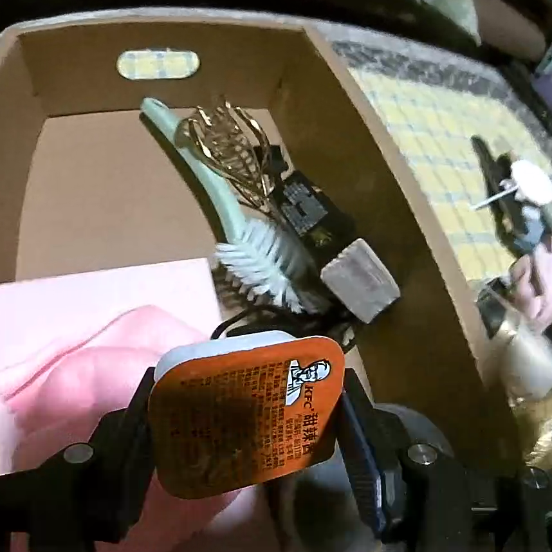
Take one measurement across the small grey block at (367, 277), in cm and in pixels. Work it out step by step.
Physical size ≈ 2.8 cm
Opposite edges: (340, 301), (383, 264)
Apparent size = sqrt((383 - 340)^2 + (301 - 264)^2) = 57 px
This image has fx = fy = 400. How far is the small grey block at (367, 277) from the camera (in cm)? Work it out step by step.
Distance from the camera = focal length * physical size / apparent size = 400 * 2.8 / 57 = 19.6 cm
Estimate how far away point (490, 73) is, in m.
0.550
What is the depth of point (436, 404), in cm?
16.7
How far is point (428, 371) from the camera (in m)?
0.173
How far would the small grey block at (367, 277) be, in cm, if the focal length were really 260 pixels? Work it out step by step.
Distance from the camera = focal length * physical size / apparent size = 260 * 2.8 / 57 = 12.8 cm
